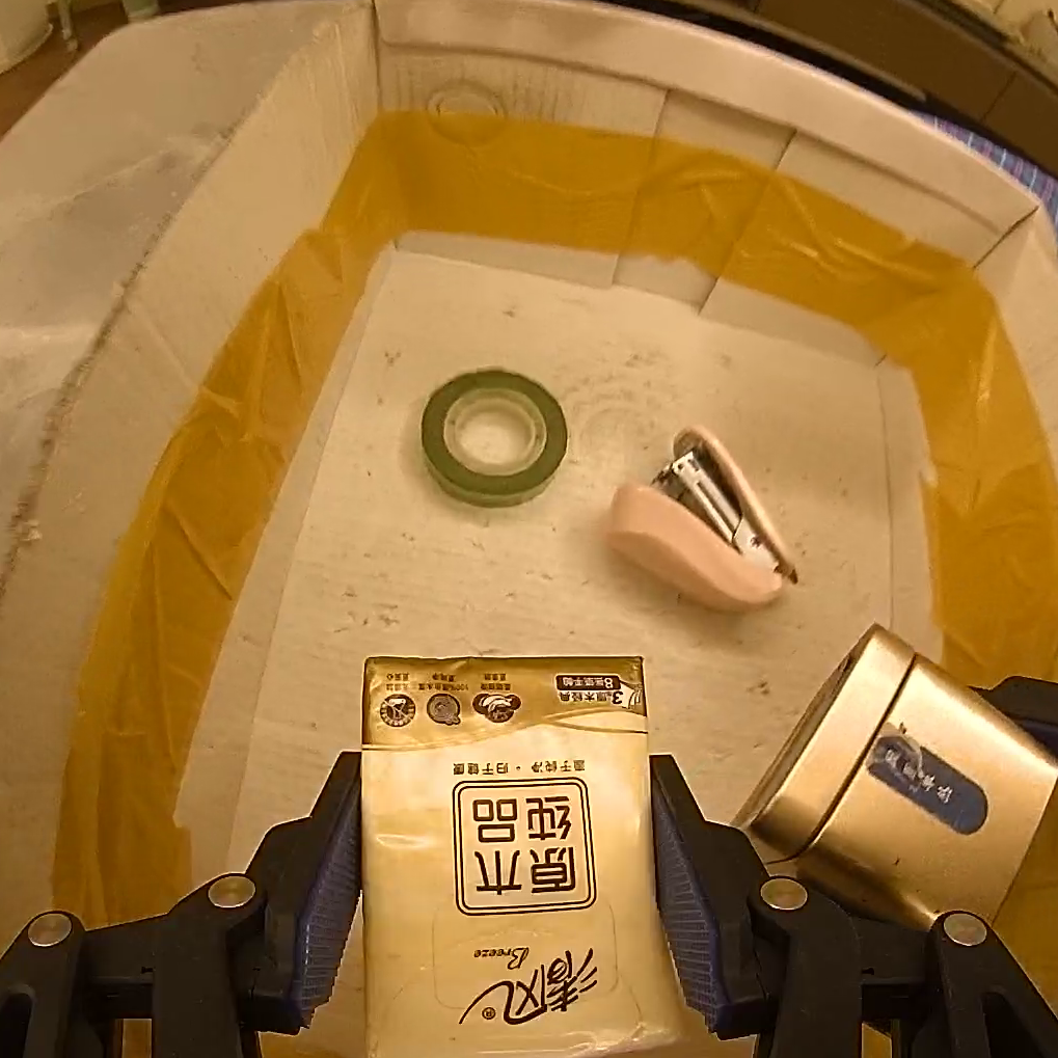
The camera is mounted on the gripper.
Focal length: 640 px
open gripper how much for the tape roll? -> 50 mm.
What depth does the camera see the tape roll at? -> 215 mm.
